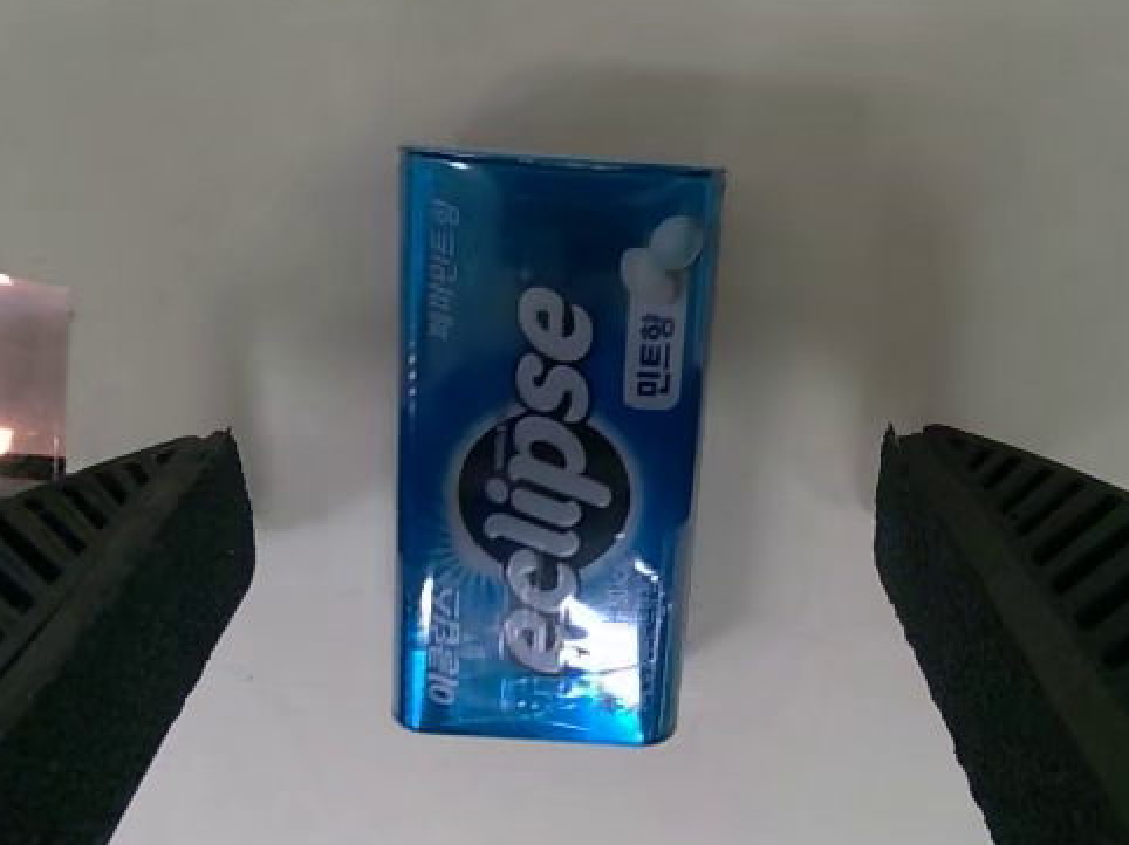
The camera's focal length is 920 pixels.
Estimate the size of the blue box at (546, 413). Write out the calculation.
Actual span ≈ 7.3 cm
Endpoints: (525, 735), (563, 161)
Span in the image = √((563 - 525)² + (735 - 161)²) = 575 px
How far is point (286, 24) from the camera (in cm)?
12.2
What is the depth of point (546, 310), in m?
0.107
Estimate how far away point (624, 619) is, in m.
0.116
